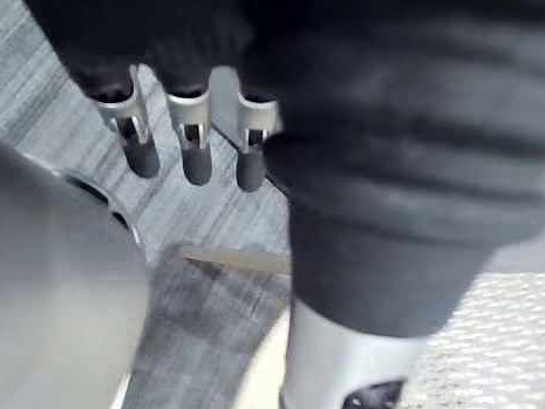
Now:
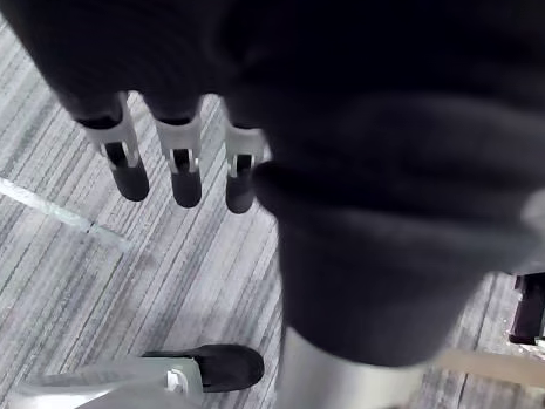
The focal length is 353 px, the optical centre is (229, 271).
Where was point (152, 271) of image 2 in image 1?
out of view
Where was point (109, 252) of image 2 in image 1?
out of view
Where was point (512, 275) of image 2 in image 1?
hidden
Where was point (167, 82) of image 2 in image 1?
on the gripper
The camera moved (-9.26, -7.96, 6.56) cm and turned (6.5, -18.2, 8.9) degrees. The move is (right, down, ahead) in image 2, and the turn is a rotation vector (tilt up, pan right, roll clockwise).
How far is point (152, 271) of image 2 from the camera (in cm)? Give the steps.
Same point in image 1: out of view, so can't triangulate
Estimated depth ≈ 51.8 cm
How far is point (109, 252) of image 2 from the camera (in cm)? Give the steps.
Same point in image 1: out of view, so can't triangulate
Estimated depth ≈ 51.3 cm
